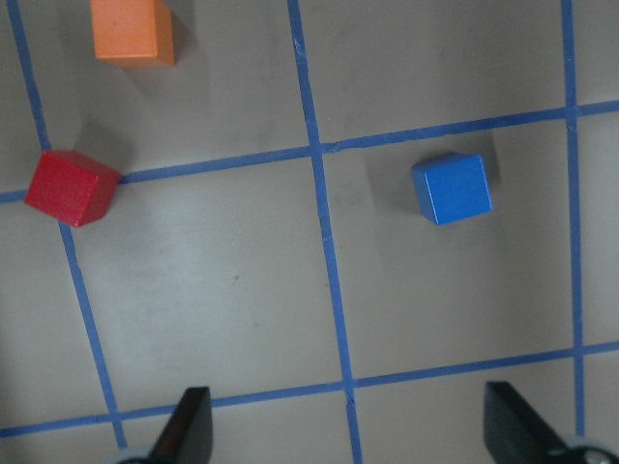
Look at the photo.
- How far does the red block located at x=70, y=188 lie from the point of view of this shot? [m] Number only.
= 0.373
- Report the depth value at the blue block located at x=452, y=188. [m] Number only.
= 0.376
